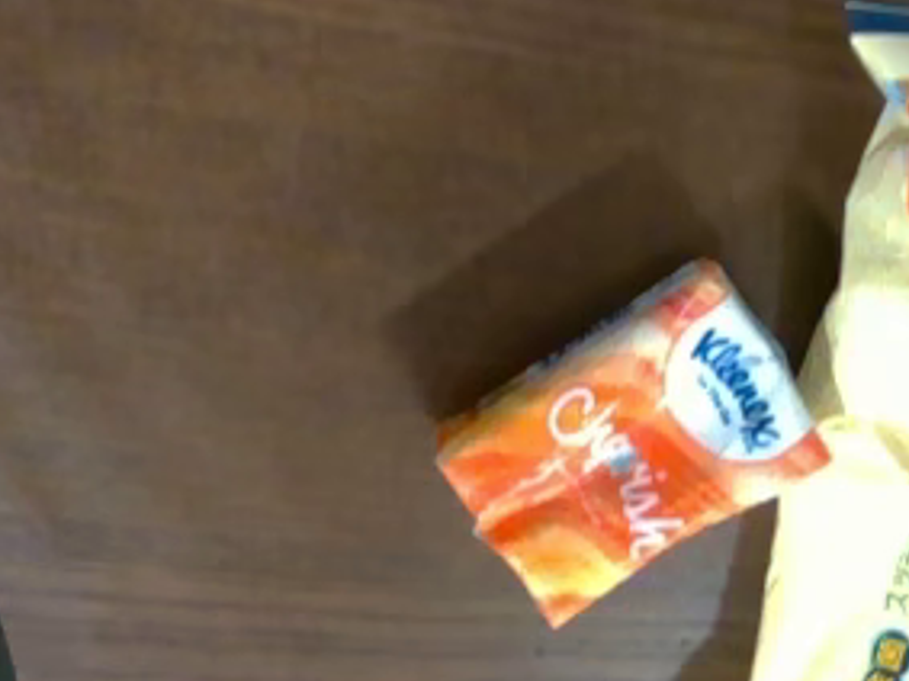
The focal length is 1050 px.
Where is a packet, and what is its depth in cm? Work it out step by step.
Pixel: (644, 438)
Opposite edges: (481, 532), (777, 352)
Size in the image = √((777 - 481)² + (532 - 352)²) = 346 px
Actual size ≈ 7.6 cm
Distance from the camera = focal length × actual size / size in the image = 1050 × 7.6 / 346 = 23.1 cm
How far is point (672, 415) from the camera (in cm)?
22.6
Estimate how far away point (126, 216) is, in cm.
24.2
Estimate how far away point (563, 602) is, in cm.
23.4
